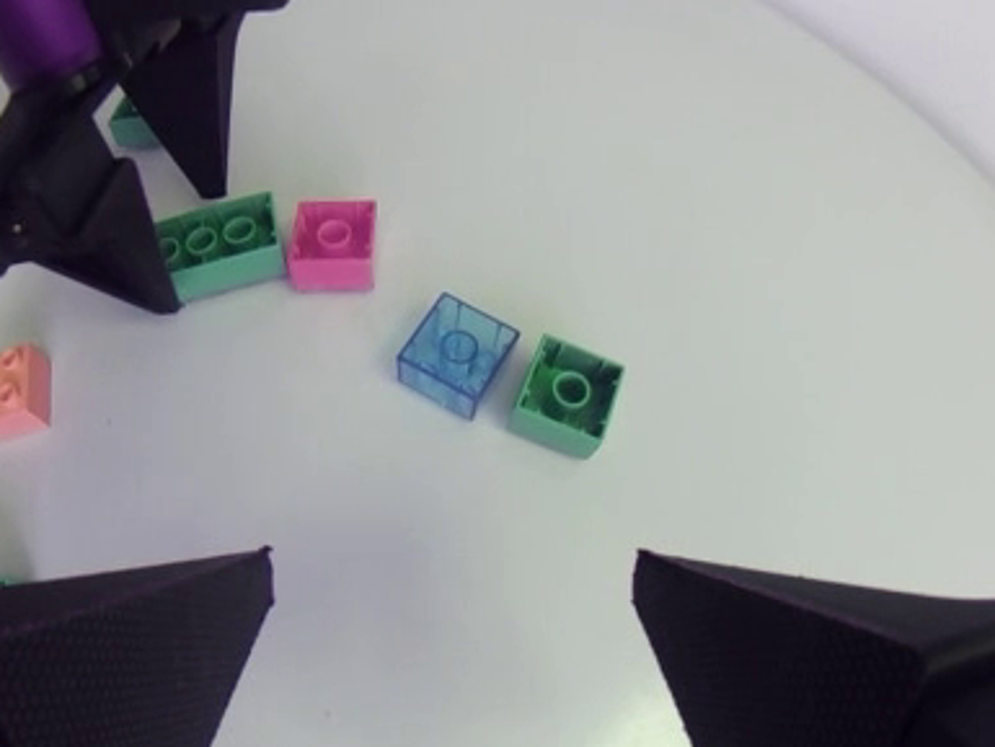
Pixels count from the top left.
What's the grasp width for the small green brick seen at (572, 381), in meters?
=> 0.031 meters
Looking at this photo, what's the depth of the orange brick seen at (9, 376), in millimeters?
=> 184 millimeters
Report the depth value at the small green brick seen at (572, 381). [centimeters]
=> 19.9 centimeters
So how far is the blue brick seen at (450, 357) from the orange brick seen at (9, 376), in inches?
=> 7.0 inches
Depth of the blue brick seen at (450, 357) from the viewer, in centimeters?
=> 19.9 centimeters
